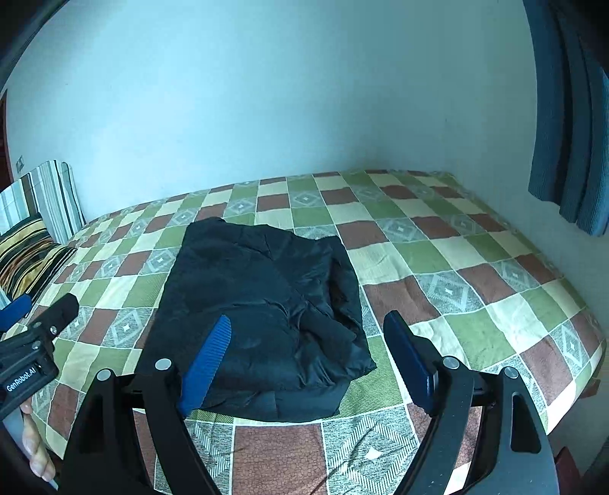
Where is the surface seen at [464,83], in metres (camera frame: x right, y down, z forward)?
(0.560, -0.617, 0.530)

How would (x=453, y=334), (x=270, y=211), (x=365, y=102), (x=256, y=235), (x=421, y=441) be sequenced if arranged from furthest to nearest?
(x=365, y=102) → (x=270, y=211) → (x=256, y=235) → (x=453, y=334) → (x=421, y=441)

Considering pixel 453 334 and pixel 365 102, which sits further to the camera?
pixel 365 102

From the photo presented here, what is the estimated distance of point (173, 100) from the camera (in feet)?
2.04

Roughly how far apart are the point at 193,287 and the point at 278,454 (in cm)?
22.9

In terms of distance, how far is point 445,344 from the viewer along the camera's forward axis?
255mm

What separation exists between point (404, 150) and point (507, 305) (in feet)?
2.53

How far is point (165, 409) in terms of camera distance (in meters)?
0.05

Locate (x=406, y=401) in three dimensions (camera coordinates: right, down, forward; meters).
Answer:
(0.108, 0.160, 0.206)

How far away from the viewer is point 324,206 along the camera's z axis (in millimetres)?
622

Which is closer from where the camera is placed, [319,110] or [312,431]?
[312,431]

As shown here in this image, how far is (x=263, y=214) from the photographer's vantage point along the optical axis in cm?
60.9

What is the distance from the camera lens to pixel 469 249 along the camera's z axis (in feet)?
1.37

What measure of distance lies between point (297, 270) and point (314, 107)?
694 millimetres

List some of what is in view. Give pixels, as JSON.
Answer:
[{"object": "blue curtain", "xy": [567, 114]}]

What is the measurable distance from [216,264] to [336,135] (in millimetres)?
703

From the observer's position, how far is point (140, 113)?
0.61 meters

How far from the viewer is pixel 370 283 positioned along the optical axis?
373 mm
